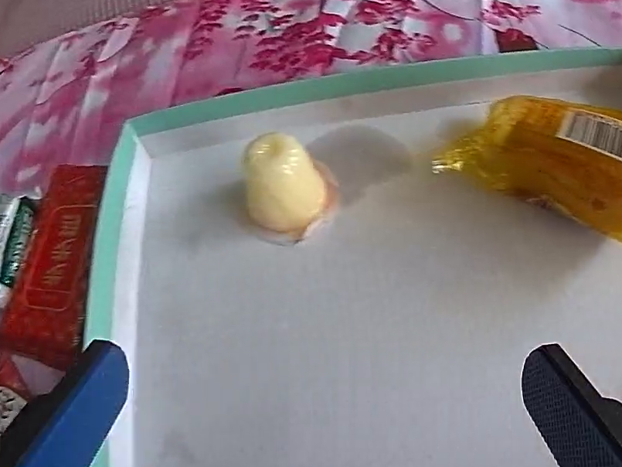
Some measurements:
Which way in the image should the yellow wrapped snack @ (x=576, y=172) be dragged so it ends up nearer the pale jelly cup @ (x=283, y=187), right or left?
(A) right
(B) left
B

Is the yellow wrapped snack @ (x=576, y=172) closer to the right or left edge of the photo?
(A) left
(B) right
B

